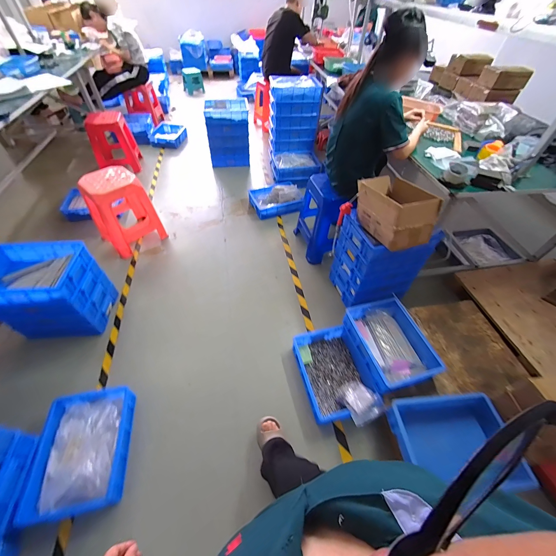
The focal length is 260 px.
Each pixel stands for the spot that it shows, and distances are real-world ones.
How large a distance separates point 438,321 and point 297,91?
6.215 ft

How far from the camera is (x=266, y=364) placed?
1.31 m

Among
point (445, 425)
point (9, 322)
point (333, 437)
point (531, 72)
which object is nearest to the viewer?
point (445, 425)

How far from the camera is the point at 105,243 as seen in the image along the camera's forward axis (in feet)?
5.66

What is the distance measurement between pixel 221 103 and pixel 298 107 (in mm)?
716

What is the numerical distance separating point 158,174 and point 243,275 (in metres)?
1.50

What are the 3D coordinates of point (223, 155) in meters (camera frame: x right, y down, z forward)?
(-0.508, -1.137, 2.404)

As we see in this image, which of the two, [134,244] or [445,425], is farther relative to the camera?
[134,244]

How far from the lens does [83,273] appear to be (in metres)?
1.26

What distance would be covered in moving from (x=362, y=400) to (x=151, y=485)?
0.93 meters

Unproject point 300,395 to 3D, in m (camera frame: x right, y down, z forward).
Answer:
(0.109, 0.563, 1.241)

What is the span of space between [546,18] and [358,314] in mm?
1409

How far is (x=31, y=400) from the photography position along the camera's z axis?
49.94 inches

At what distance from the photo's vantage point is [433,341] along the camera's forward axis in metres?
1.31

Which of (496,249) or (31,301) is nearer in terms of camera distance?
(31,301)

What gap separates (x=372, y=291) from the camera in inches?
53.65

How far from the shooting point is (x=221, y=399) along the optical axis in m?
1.23

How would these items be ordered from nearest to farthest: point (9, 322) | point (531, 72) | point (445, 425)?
point (445, 425) → point (9, 322) → point (531, 72)

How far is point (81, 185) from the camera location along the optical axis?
4.896 ft

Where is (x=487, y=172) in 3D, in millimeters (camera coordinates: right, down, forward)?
(860, -432, 1062)

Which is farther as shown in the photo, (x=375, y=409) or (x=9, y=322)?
(x=9, y=322)

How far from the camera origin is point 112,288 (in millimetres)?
1498

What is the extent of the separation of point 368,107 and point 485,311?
1.22 metres
